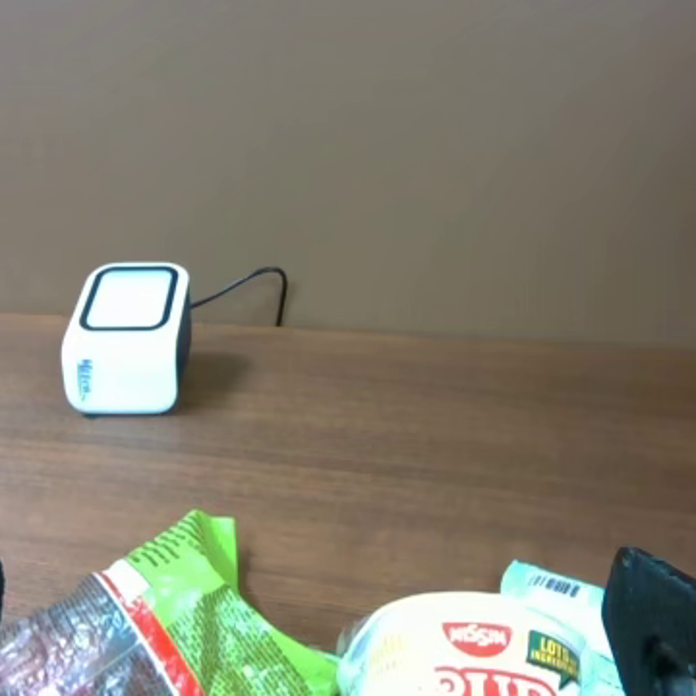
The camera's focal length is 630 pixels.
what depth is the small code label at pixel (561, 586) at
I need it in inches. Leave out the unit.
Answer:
11.5
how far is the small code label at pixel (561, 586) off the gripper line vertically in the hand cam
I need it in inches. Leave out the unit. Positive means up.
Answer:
-6.0
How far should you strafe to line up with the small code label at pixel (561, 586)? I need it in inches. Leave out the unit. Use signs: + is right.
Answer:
4.7
